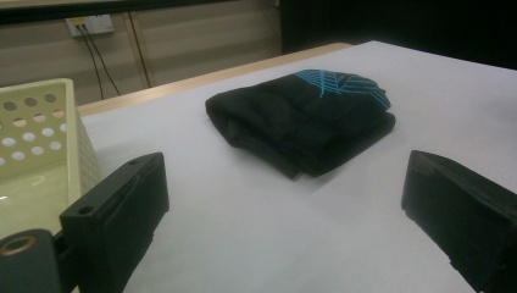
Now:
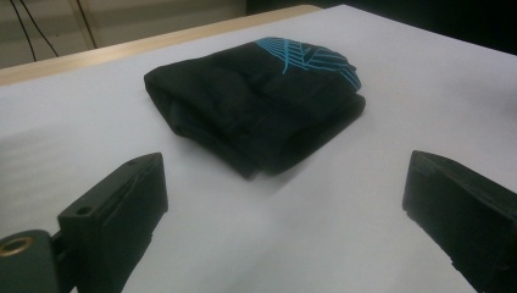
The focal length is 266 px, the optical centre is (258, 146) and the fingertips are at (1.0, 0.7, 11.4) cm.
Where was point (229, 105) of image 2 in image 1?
[276, 120]
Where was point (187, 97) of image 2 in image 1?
[241, 114]
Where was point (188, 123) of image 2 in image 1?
[243, 134]
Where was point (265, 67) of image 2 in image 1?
[304, 93]
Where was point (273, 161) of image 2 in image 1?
[314, 163]
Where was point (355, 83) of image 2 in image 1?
[385, 103]
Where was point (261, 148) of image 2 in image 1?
[304, 152]
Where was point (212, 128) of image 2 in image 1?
[263, 138]
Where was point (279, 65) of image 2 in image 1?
[317, 91]
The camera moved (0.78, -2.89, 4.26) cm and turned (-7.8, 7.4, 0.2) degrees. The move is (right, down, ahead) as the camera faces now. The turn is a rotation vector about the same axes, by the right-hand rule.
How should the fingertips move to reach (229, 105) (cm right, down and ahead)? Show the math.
In image 1: (276, 120)
Lens distortion: small
With the camera's turn undone = (276, 120) rotated by (7.8, -7.4, -0.2) degrees = (241, 83)
Disparity in y = 83 − 105 = -22 px
Pixels from centre = 83 − 146 = -63 px
Depth = (focal length × move down − pixels from centre × move ahead) / disparity = (266 × (-2.89) − (-63) × 4.26) / (-22) = (-768.74 − (-268.38)) / (-22) = -500.36 / (-22) = 22.7 cm
Right of the camera = (x − centre x) × depth / focal length = (229 − 258) × 22.7 / 266 = -2.5 cm
Down from the camera = (y − centre y) × depth / focal length = (105 − 146) × 22.7 / 266 = -3.5 cm
Offset = (right, down, depth) − fingertips = (-2.5, -3.5, 22.7) − (1.0, 0.7, 11.4) = (-3.5, -4.2, 11.3) cm
If I closed now, would that point be between the fingertips? no
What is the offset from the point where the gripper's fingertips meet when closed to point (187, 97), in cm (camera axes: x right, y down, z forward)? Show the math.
In image 1: (241, 114)
Lens distortion: small
With the camera's turn undone = (241, 114) rotated by (7.8, -7.4, -0.2) degrees = (205, 76)
Disparity in y = 76 − 97 = -21 px
Pixels from centre = 76 − 146 = -70 px
Depth = (focal length × move down − pixels from centre × move ahead) / disparity = (266 × (-2.89) − (-70) × 4.26) / (-21) = (-768.74 − (-298.2)) / (-21) = -470.54 / (-21) = 22.4 cm
Right of the camera = (x − centre x) × depth / focal length = (187 − 258) × 22.4 / 266 = -6.0 cm
Down from the camera = (y − centre y) × depth / focal length = (97 − 146) × 22.4 / 266 = -4.1 cm
Offset = (right, down, depth) − fingertips = (-6.0, -4.1, 22.4) − (1.0, 0.7, 11.4) = (-7.0, -4.8, 11.0) cm
If I closed now, would that point be between the fingertips? no
